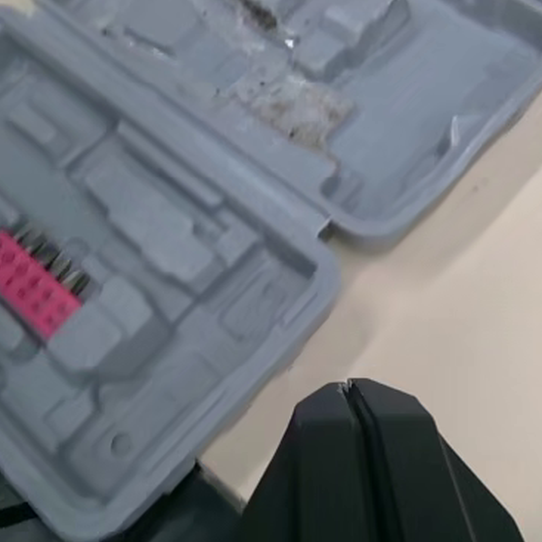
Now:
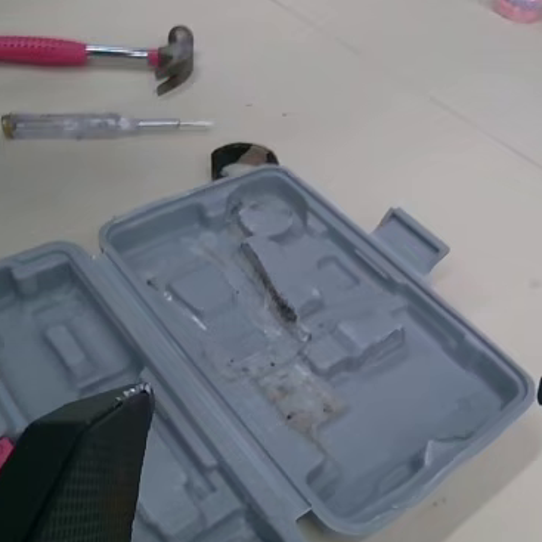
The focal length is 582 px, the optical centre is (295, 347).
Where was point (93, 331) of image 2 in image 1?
[58, 101]
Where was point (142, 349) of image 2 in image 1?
[111, 101]
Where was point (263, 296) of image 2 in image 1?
[234, 8]
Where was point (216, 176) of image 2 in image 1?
out of view
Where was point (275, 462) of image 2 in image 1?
[284, 183]
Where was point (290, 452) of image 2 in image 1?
[298, 169]
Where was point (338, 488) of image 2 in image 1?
[363, 195]
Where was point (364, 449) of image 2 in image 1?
[382, 148]
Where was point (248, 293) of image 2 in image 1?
[217, 9]
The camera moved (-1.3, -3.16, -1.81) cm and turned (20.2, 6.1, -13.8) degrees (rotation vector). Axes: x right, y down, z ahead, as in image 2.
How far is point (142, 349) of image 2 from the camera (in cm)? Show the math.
Match in image 1: (111, 101)
Lens distortion: small
Without the rotation = (111, 101) rotated by (-20.2, -6.1, 13.8) degrees = (98, 273)
Parallax in y = 273 - 349 = -76 px
Pixels from centre = 273 - 347 = -74 px
Depth = (focal length × move down - pixels from centre × move ahead) / parallax = (582 × (-3.16) - (-74) × (-1.81)) / (-76) = (-1839.12 - 133.94) / (-76) = -1973.06 / (-76) = 26.0 cm
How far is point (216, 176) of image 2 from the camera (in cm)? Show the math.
Match in image 1: out of view, so can't triangulate
Depth ≈ 35.5 cm
